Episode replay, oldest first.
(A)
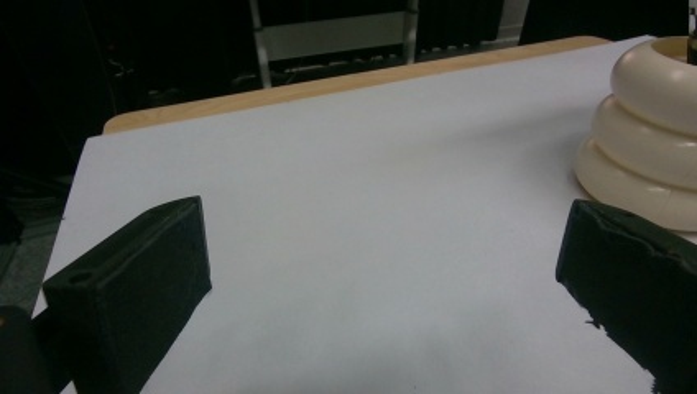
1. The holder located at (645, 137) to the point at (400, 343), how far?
18.9 cm.
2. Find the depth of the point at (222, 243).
22.9 cm.
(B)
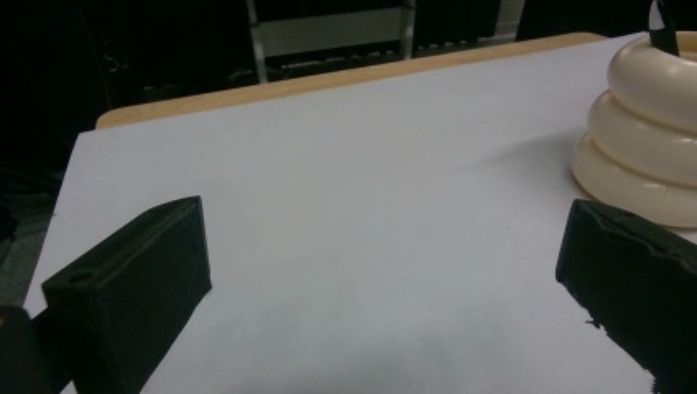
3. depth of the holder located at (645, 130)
20.8 cm.
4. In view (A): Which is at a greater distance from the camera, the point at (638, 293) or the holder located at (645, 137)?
The holder located at (645, 137).
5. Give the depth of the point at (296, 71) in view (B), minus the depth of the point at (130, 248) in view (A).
191.1 cm.
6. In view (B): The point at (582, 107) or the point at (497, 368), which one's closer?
The point at (497, 368).
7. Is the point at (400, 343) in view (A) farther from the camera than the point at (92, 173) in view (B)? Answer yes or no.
No.
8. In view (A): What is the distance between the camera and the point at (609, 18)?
101.2 cm.
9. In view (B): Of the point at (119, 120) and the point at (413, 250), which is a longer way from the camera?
The point at (119, 120).
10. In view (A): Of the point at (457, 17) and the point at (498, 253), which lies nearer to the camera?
The point at (498, 253).
